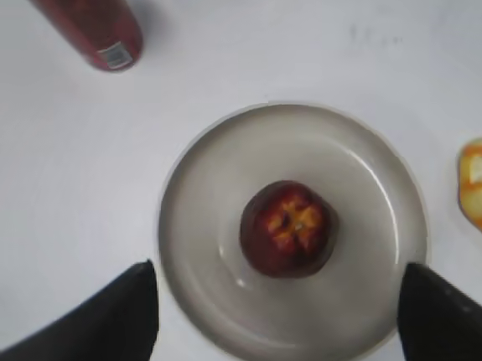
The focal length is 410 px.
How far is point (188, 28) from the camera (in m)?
0.380
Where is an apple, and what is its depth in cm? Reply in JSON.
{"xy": [288, 229], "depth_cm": 27.0}
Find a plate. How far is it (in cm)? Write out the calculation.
Location: (369, 205)
Edge pixels: (237, 357), (340, 114)
Apparent size = √((340 − 237)² + (357 − 114)²) = 264 px
Physical size ≈ 20.4 cm
Depth = focal length × physical size ÷ apparent size = 410 × 20.4 ÷ 264 = 31.7 cm
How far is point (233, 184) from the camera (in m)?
0.357
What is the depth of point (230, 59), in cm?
37.8
